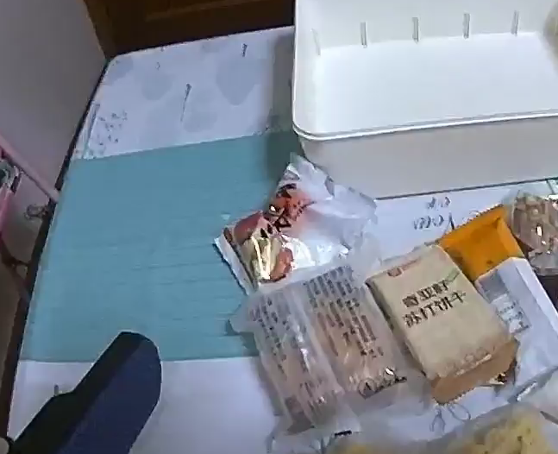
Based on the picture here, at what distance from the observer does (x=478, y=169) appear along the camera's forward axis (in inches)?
15.79

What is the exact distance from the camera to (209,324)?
39.9cm

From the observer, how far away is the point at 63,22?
148.1 centimetres

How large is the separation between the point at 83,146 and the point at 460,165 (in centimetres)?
39.9

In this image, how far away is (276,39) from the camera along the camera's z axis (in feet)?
2.04

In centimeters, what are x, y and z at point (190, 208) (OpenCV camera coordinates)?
(-8.1, -1.6, 47.5)

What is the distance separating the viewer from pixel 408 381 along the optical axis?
0.997 feet

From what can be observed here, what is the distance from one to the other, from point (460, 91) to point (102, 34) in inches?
61.47

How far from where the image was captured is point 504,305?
31.7cm

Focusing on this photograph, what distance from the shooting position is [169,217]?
47.4 centimetres

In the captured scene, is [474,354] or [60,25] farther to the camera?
[60,25]

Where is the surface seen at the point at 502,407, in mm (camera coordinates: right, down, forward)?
(142, 122, 313)

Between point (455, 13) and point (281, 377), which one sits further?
point (455, 13)

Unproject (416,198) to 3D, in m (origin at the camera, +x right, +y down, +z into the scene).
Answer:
(0.114, -0.024, 0.432)

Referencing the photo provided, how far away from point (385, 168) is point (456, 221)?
73 mm

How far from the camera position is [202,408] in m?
0.36

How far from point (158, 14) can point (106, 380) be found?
1.79 metres

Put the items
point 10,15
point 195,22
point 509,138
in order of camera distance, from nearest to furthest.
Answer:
point 509,138 → point 10,15 → point 195,22

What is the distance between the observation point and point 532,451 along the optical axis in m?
0.27

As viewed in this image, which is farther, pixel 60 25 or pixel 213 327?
pixel 60 25

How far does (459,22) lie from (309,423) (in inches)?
18.01

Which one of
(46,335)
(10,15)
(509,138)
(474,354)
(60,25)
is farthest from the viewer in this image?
(60,25)

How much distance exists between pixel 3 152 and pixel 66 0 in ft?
3.23
